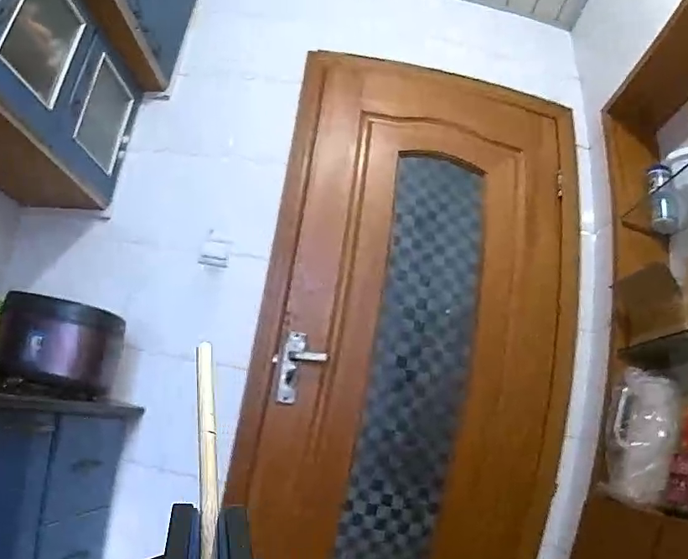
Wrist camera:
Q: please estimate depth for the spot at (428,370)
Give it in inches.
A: about 51.7 inches
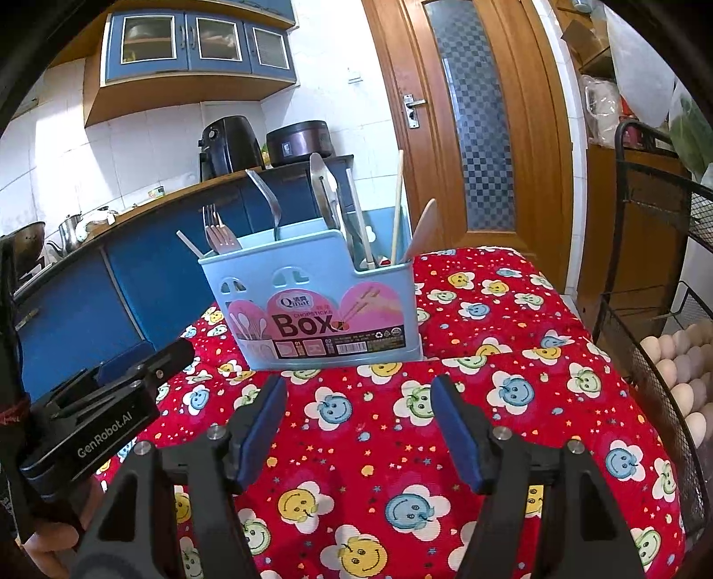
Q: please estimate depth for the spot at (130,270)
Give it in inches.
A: about 18.4 inches
